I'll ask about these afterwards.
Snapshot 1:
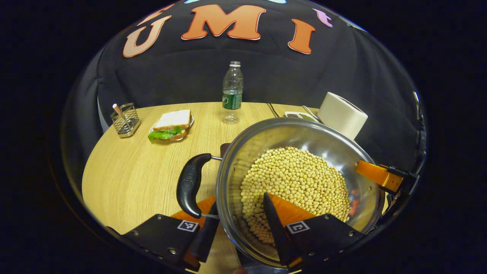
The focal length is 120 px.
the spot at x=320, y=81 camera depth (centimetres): 50.3
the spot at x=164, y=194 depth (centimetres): 16.8
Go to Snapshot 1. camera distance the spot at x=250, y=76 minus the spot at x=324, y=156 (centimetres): 26.2
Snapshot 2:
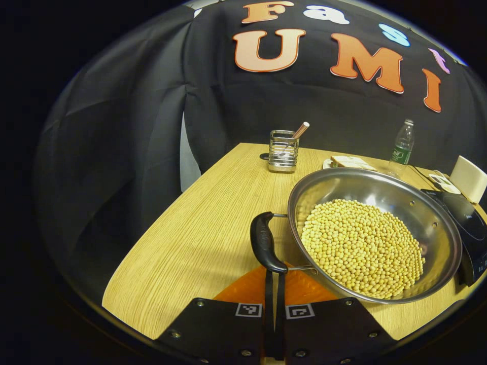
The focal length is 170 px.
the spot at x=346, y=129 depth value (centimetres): 52.1
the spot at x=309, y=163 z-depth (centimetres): 44.6
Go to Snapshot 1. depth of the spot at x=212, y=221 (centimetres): 7.7
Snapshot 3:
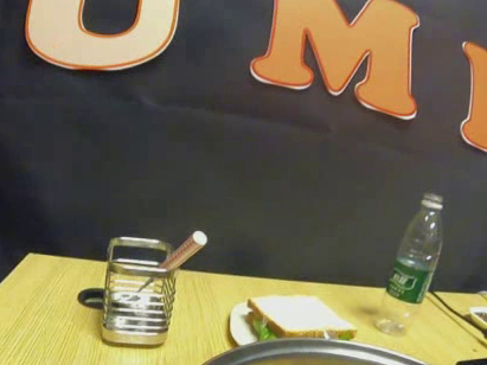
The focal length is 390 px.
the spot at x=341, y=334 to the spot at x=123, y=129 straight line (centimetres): 48.4
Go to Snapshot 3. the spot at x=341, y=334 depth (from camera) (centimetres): 39.4
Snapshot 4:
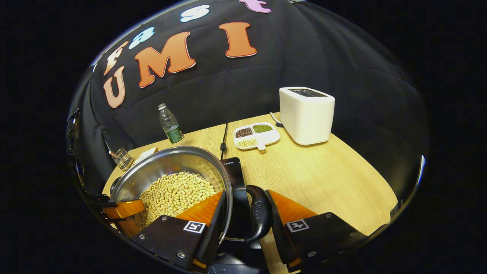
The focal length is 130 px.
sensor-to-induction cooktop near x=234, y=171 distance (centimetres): 24.4
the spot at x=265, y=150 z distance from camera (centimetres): 36.1
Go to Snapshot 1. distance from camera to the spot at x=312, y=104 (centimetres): 61.6
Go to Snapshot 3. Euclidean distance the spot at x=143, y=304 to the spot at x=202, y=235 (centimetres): 10.3
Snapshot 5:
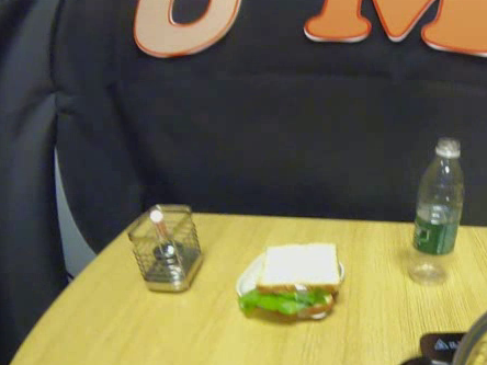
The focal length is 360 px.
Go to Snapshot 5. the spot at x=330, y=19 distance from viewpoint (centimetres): 53.9
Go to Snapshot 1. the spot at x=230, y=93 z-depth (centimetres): 30.0
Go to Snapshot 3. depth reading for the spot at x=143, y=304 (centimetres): 34.1
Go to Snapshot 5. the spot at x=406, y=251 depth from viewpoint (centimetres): 48.1
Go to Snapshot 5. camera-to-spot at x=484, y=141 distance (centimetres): 50.7
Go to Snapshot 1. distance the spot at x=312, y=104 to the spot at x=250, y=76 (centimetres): 41.6
